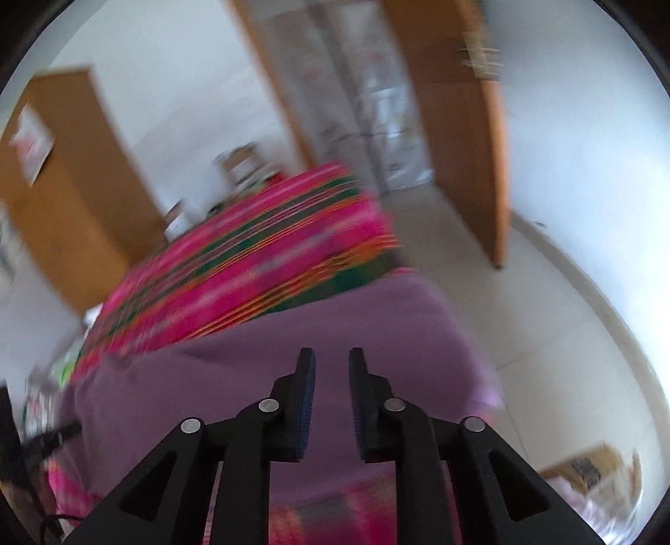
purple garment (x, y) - 335,335
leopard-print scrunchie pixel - no leopard-print scrunchie in view
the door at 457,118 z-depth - 34.2 inches
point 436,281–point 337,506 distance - 45.2 inches
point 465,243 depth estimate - 49.3 inches
